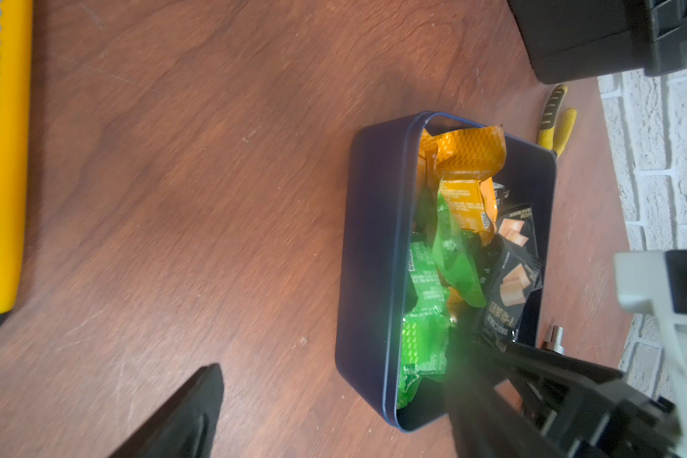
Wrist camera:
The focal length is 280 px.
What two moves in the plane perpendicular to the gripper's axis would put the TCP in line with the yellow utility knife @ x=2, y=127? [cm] 12 centimeters to the left; 7 centimeters up
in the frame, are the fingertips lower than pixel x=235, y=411 No
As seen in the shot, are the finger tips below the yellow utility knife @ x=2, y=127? Yes
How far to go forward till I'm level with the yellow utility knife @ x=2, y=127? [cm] Approximately 4 centimeters
